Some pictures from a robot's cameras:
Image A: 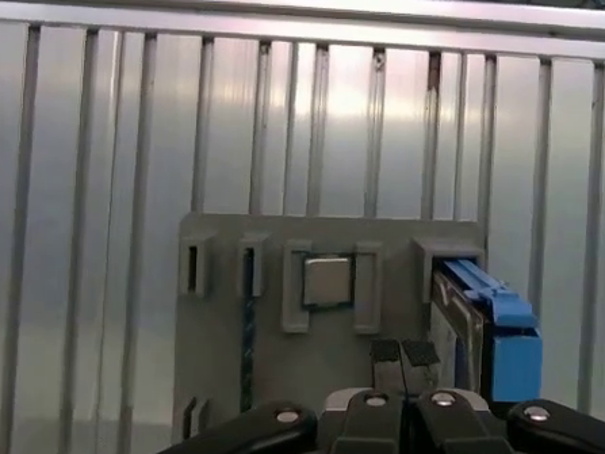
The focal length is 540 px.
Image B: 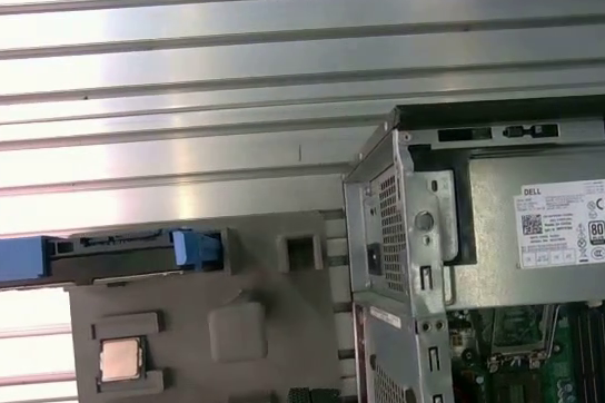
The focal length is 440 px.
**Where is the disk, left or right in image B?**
left

